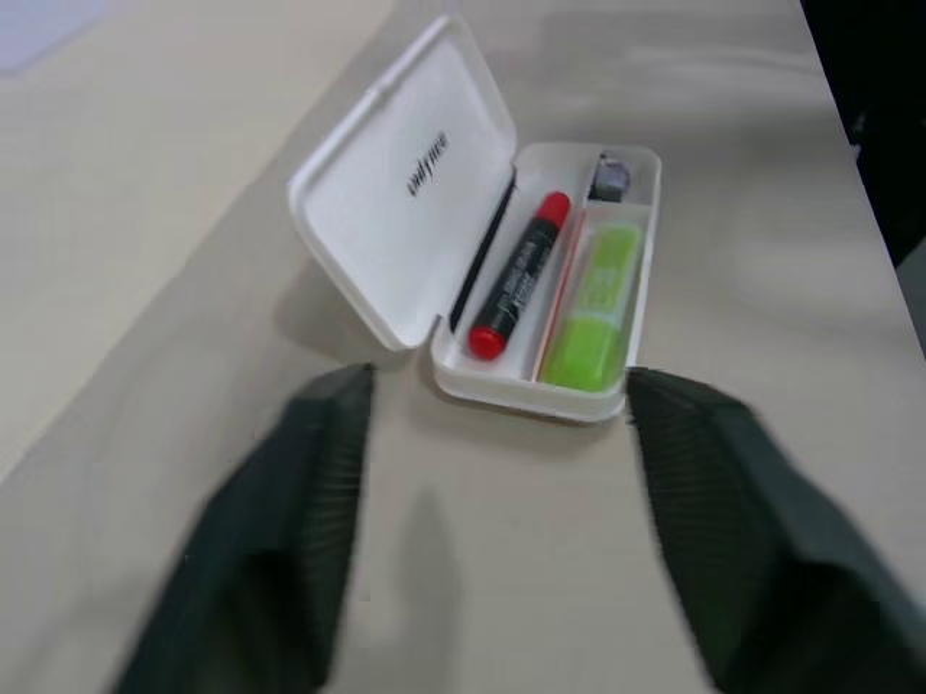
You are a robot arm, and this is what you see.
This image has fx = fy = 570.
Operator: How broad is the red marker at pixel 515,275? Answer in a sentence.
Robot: The width of the red marker at pixel 515,275 is 17 mm.
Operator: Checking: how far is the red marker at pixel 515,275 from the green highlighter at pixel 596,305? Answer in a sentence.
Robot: The distance from the red marker at pixel 515,275 to the green highlighter at pixel 596,305 is 41 mm.
